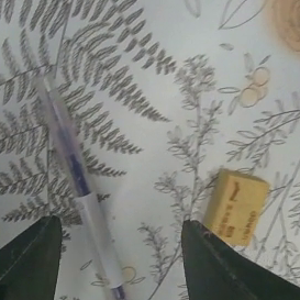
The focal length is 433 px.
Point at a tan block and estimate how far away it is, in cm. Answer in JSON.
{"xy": [237, 207], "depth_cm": 19.7}
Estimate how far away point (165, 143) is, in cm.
19.5
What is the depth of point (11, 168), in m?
0.185
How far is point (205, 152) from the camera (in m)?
0.200
